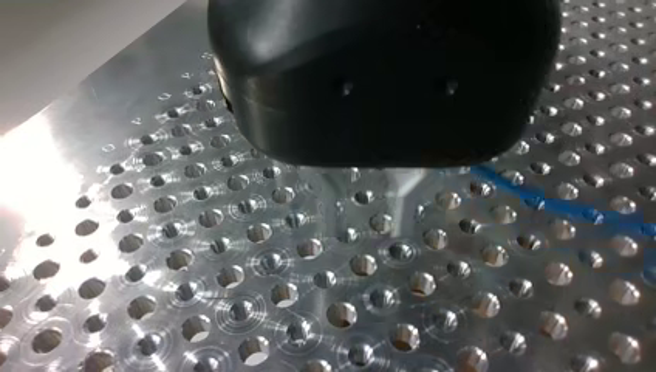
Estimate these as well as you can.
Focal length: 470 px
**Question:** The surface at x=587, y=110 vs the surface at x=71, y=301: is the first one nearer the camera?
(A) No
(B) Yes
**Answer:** A

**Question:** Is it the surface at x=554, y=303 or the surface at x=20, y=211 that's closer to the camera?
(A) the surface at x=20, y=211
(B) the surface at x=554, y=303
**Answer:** B

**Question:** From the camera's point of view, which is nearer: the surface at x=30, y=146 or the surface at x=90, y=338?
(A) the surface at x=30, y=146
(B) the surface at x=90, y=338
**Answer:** B

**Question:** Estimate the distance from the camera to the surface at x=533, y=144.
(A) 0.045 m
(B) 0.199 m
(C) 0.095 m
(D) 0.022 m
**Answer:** B

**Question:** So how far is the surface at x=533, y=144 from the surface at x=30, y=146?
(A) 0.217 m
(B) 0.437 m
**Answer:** A

